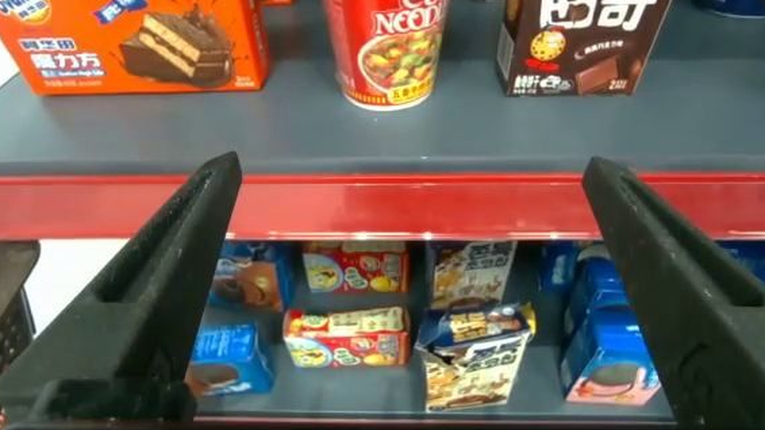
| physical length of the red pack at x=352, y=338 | 6 in |
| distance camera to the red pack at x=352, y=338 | 22 in |
